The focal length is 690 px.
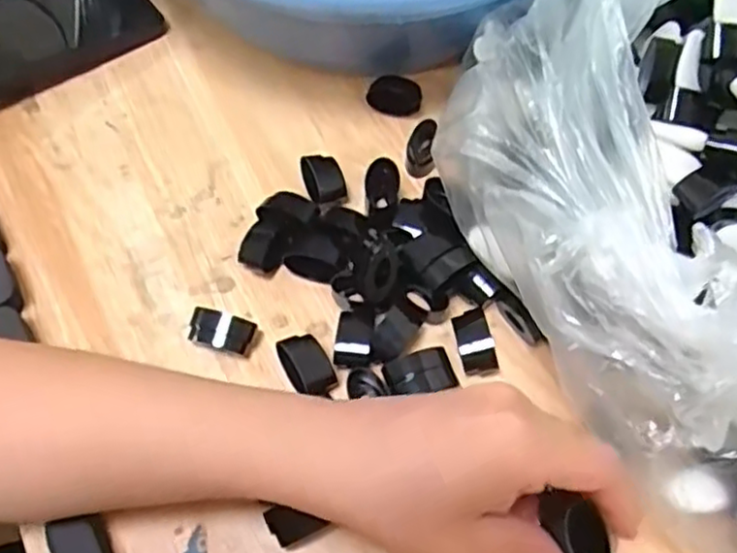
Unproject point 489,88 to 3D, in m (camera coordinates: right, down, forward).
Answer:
(0.053, -0.083, 0.305)

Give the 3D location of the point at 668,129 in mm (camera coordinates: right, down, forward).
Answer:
(156, -76, 359)

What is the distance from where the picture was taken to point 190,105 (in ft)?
1.501

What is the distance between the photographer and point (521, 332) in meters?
0.364

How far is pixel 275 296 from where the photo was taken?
0.383 meters

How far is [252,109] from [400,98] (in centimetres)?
9.8

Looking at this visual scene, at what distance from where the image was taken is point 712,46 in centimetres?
36.0

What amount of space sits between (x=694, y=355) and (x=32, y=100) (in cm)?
41.7

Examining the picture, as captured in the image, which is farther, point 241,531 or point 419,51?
point 419,51

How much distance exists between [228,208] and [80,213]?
85mm

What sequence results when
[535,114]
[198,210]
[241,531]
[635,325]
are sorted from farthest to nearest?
1. [198,210]
2. [241,531]
3. [535,114]
4. [635,325]

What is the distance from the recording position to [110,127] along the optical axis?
1.439 ft

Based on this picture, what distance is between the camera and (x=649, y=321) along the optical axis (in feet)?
0.748

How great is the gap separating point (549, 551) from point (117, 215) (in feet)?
0.950

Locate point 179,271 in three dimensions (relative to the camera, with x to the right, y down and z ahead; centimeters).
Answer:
(-10.6, -0.3, 38.8)

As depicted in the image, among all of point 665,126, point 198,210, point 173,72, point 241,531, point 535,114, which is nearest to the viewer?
point 535,114

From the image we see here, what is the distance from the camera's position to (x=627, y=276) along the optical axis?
0.763 ft

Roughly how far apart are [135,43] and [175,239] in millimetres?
166

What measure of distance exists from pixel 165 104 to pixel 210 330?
18.0 centimetres

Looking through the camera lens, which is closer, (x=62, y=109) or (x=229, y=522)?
(x=229, y=522)

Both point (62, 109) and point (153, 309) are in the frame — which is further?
point (62, 109)

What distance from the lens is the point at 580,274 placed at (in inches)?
9.14

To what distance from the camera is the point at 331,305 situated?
0.378 m
